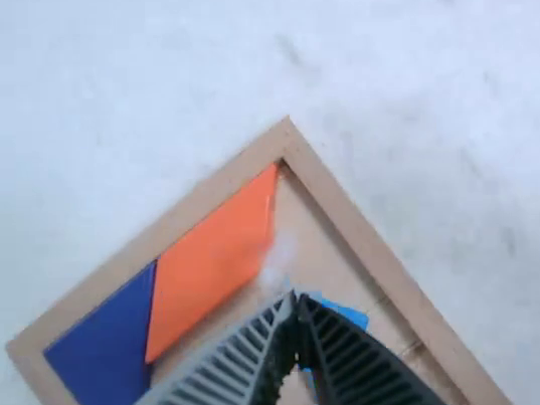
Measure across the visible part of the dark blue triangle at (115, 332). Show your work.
Actual size ≈ 2.7 cm
Edge pixels: (96, 308), (150, 374)
Size in pixels = √((150 − 96)² + (374 − 308)²) = 85 px
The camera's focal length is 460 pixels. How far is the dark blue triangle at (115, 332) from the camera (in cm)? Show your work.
Depth = focal length × actual size ÷ size in pixels = 460 × 2.7 ÷ 85 = 14.6 cm
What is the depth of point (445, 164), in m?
0.146
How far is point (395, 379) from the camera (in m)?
0.096
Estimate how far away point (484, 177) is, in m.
0.145
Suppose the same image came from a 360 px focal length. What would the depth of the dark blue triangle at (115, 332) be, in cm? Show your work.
Depth = focal length × actual size ÷ size in pixels = 360 × 2.7 ÷ 85 = 11.4 cm
